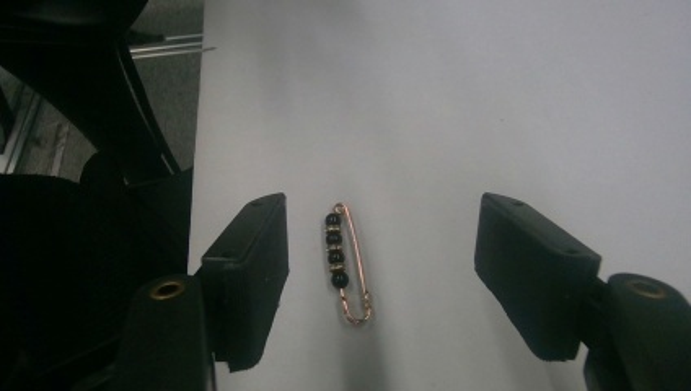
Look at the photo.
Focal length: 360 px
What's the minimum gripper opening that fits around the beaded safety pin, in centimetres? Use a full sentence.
A gripper closing on the beaded safety pin needs an opening of about 1.5 cm.

